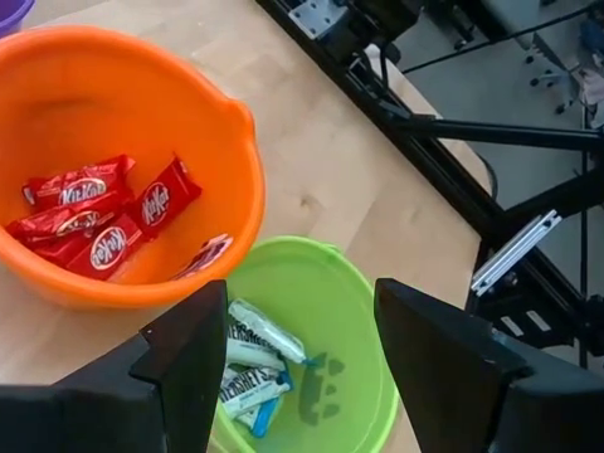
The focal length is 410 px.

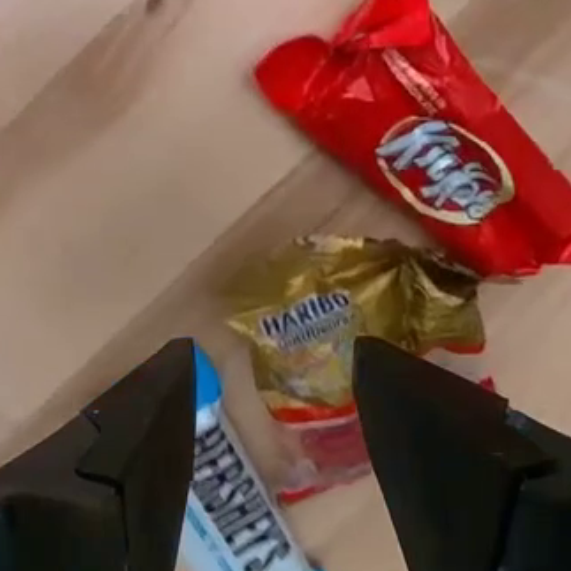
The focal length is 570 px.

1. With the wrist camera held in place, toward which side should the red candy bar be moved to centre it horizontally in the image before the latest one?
Right
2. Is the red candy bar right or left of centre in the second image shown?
Right
